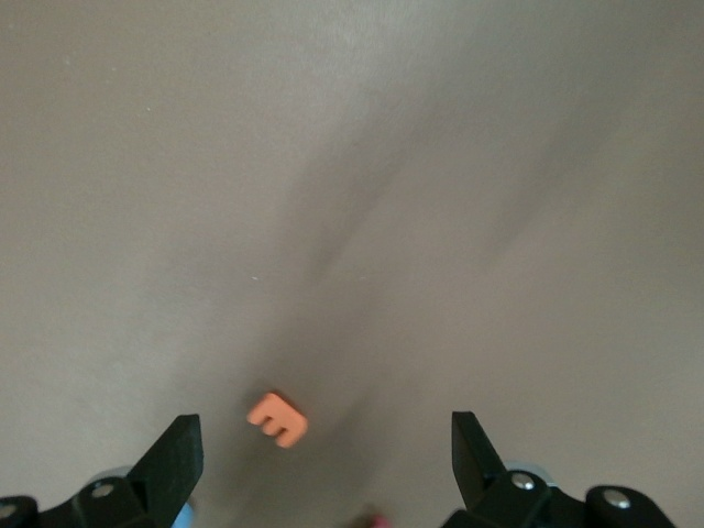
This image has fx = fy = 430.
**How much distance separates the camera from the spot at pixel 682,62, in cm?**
23.3

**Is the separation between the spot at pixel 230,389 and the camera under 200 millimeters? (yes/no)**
No

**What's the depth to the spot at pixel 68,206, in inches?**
8.8

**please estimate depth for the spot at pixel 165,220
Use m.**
0.229

